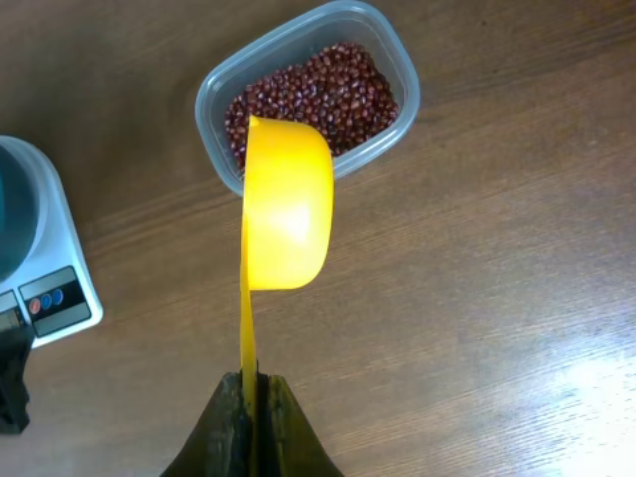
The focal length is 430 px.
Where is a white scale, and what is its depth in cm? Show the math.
Pixel: (44, 298)
Edge pixels: (41, 345), (49, 161)
Size in pixels = sqrt((49 - 41)**2 + (345 - 161)**2) = 184 px
True size ~ 18.6 cm
Depth = focal length * true size / size in pixels = 430 * 18.6 / 184 = 43.5 cm
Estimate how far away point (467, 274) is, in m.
0.353
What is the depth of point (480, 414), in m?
0.345
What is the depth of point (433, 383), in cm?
35.5
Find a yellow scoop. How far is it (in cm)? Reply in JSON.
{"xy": [277, 216], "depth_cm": 12.4}
